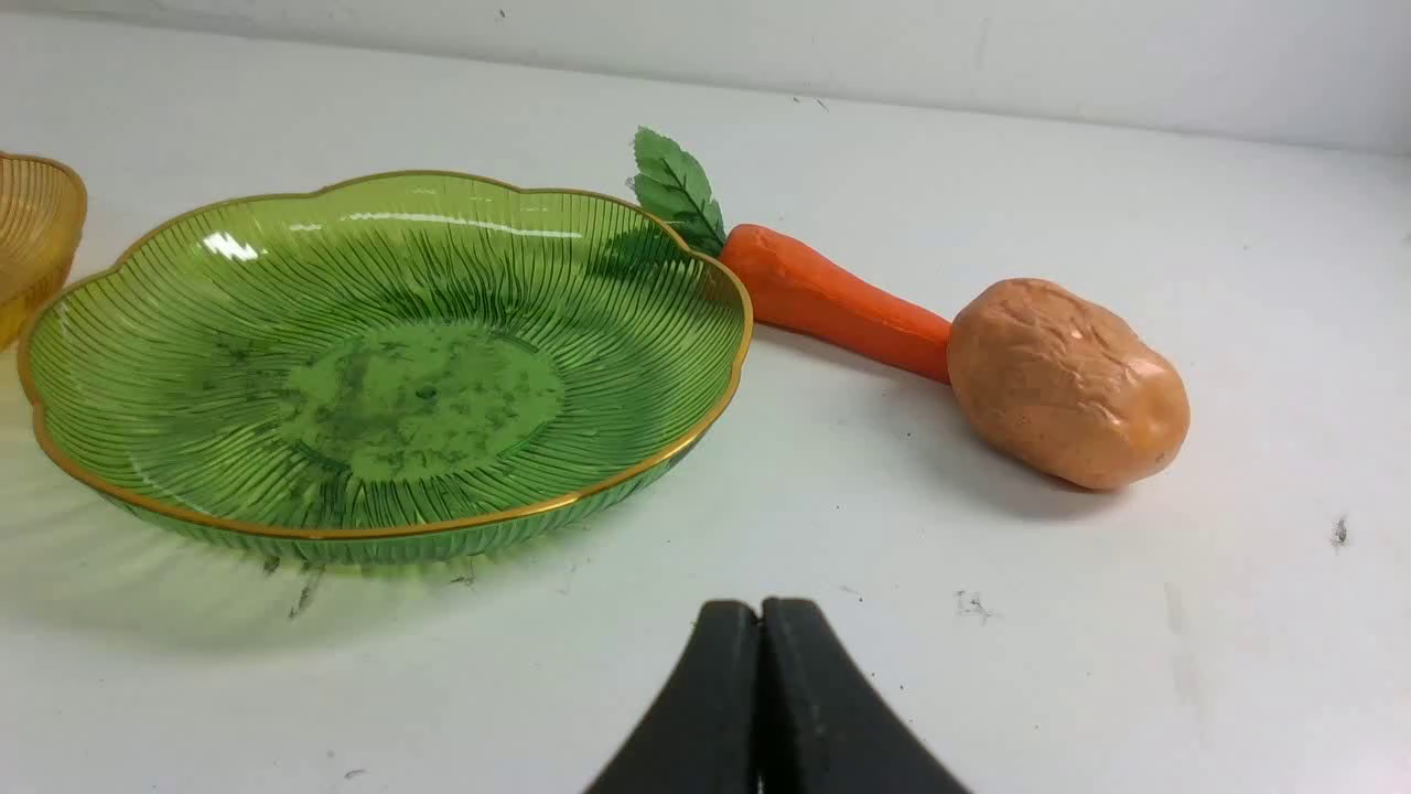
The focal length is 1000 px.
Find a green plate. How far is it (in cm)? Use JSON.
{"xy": [133, 363], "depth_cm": 36.7}
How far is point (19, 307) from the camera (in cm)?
39.0
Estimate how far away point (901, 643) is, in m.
0.316
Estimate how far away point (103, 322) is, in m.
0.365
